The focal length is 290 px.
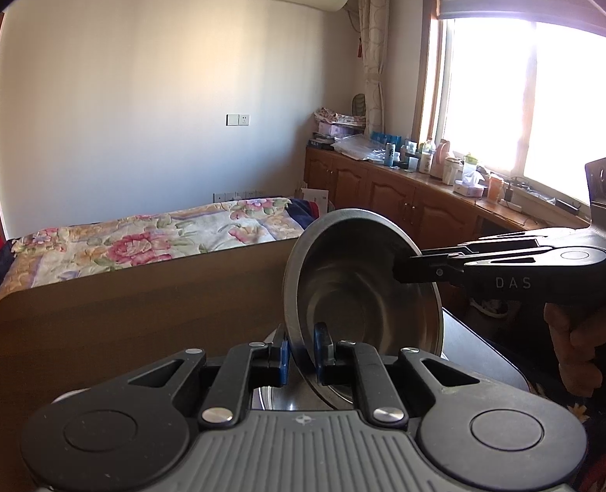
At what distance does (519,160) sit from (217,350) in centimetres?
170.8

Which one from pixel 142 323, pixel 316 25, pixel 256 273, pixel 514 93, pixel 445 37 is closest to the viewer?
pixel 142 323

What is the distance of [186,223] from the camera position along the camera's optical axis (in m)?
1.208

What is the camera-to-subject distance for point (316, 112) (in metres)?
2.109

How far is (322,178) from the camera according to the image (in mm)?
2107

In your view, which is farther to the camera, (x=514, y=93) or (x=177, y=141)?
(x=177, y=141)

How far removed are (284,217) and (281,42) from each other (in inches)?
57.05

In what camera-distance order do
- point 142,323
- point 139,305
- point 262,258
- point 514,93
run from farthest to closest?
1. point 514,93
2. point 262,258
3. point 139,305
4. point 142,323

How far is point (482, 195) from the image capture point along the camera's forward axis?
1256 mm

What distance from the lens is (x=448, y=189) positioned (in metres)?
1.284

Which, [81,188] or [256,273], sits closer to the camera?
[256,273]

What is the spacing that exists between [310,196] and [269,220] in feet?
2.884

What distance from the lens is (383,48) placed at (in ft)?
5.559

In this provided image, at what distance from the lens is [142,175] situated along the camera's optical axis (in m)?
1.734

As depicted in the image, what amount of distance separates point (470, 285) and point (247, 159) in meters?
2.109

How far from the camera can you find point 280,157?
7.183 ft

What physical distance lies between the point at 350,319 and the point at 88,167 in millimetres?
2060

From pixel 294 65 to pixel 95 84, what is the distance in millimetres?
1441

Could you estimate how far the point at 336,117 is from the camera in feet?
6.324

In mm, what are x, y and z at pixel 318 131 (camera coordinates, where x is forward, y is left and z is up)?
(2108, -121, 883)

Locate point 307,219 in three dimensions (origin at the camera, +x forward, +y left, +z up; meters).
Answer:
(1.365, -0.022, 0.125)

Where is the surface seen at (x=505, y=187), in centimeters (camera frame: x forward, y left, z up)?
(118.6, -102.9, 31.4)

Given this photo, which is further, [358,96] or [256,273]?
[358,96]
